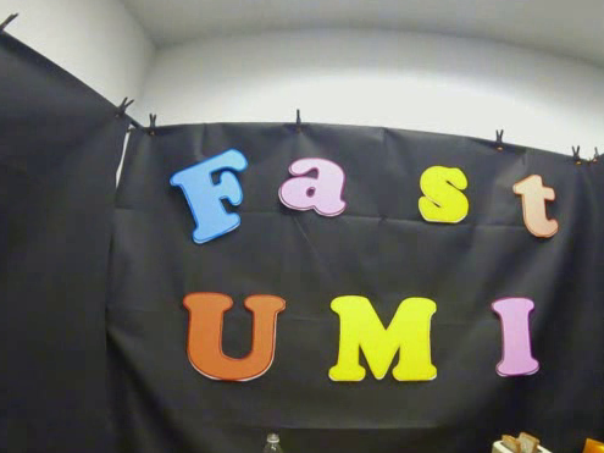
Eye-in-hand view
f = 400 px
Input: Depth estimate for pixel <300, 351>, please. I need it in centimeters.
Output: Estimated at 109.4 centimeters.
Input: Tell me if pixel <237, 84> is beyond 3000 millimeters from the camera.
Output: no
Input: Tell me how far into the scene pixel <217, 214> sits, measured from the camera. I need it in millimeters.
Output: Approximately 1259 millimeters.
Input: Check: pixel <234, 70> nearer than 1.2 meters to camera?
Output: no
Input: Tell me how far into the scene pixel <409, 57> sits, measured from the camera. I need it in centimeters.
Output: 198.4 centimeters from the camera.
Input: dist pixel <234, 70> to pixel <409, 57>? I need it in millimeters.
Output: Just about 954 millimeters.
